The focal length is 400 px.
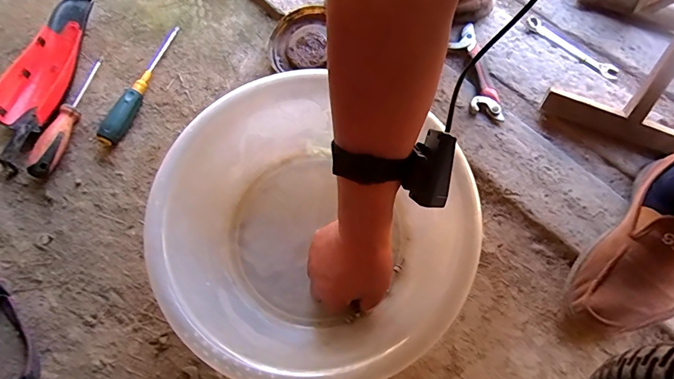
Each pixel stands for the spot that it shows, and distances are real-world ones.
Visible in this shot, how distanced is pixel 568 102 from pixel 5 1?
0.917 metres

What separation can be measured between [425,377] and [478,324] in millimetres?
88

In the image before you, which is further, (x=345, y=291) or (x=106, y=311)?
(x=106, y=311)

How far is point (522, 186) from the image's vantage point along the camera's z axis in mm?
511

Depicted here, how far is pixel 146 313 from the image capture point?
1.590 feet

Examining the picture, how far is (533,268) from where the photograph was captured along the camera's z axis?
48.5 centimetres

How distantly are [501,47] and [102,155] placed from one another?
1.990 ft

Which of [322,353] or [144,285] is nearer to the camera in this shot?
[322,353]

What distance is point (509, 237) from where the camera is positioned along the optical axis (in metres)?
0.497

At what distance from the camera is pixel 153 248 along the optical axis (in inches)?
15.71

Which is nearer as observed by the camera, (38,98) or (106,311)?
(106,311)

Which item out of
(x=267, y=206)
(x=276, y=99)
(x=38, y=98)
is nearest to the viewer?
(x=276, y=99)

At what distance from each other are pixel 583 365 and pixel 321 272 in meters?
0.317

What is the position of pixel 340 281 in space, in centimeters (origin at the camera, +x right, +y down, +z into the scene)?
(0.4, 9.1, 39.3)

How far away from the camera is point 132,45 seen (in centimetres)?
63.6

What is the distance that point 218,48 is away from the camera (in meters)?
0.624

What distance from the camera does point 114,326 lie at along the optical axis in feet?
1.572

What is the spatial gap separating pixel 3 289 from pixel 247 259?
0.302 m

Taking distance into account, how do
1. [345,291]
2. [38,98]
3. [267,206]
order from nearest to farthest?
[345,291] → [267,206] → [38,98]

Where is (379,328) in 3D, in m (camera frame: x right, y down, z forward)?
(0.047, 0.151, 0.430)

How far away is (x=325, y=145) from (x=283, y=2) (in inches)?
10.21

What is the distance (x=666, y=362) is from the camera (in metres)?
0.216

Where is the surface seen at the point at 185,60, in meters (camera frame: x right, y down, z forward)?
(-0.238, -0.202, 0.622)
